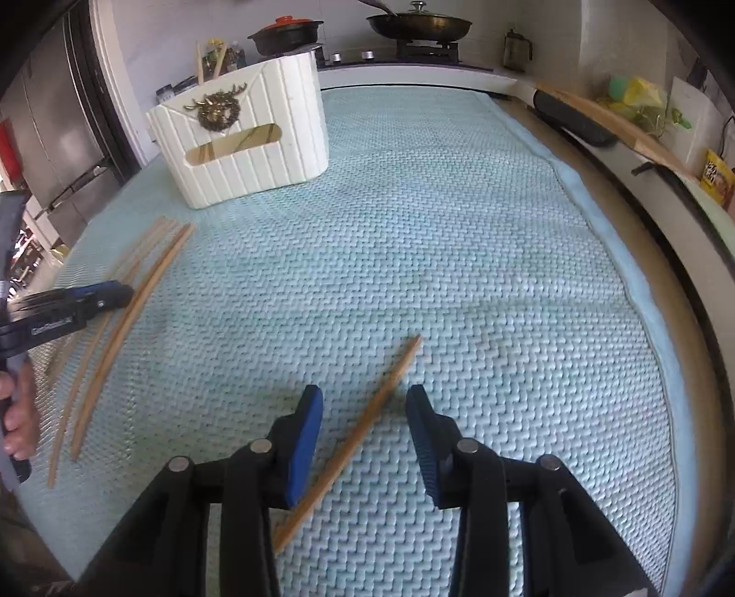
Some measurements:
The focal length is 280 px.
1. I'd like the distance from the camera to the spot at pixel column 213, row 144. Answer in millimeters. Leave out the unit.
192
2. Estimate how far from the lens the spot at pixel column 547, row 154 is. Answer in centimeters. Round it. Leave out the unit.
27
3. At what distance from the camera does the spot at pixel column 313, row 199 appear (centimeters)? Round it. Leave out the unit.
23
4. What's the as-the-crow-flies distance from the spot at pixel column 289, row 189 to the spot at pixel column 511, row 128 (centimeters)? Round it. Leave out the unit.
36
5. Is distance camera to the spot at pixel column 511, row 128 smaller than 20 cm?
No
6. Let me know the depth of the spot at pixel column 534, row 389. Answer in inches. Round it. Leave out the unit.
5
